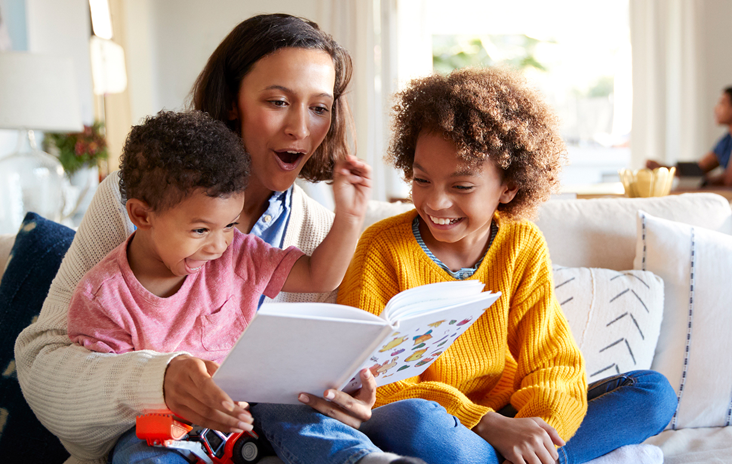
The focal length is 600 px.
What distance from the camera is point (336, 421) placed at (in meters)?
0.94

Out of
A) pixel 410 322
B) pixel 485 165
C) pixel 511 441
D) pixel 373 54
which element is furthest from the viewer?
pixel 373 54

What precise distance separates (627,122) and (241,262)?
4.89 m

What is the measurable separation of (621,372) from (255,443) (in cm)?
92

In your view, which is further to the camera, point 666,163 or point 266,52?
point 666,163

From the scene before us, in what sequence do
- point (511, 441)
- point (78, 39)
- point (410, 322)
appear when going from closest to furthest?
point (410, 322) → point (511, 441) → point (78, 39)

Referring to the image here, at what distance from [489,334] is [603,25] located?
4.80m

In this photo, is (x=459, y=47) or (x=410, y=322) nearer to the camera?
(x=410, y=322)

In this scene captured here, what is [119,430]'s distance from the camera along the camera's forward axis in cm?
95

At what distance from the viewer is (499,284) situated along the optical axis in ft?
4.19

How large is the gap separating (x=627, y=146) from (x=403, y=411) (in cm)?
497

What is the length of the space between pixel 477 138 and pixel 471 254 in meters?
0.28

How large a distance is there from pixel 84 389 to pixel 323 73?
2.33ft

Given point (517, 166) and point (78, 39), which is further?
point (78, 39)

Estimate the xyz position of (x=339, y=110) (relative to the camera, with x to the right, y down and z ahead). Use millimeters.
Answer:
(-58, -265, 1319)

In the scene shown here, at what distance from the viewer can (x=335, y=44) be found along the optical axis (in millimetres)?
1292

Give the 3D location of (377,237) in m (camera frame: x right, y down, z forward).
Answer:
(0.02, 0.01, 1.30)

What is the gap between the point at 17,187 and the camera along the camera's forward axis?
2.26 meters

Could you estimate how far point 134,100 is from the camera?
4625mm

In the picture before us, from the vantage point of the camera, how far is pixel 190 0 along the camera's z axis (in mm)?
5008

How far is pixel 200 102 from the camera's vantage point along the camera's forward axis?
1.23m

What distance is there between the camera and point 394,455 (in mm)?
829

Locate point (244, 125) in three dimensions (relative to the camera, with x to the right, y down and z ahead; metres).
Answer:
(-0.24, -0.21, 1.21)
